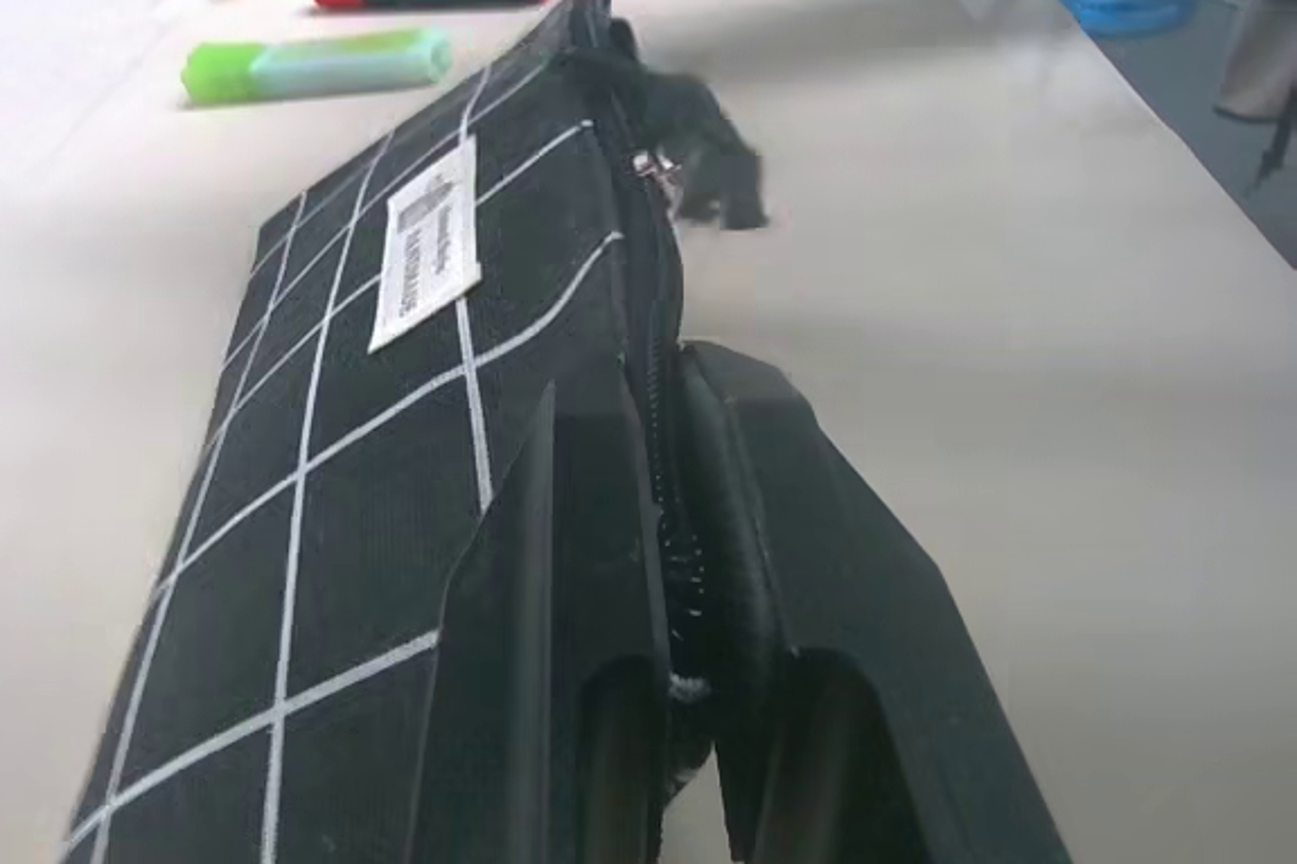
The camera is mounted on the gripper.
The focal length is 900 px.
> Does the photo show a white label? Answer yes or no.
Yes
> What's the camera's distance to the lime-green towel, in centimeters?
Not found
